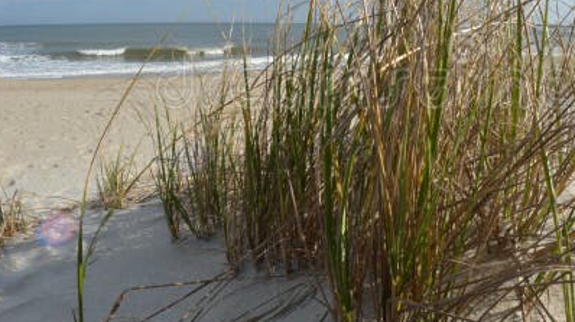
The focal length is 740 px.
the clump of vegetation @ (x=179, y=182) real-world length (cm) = 42.0
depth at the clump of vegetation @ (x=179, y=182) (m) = 2.433
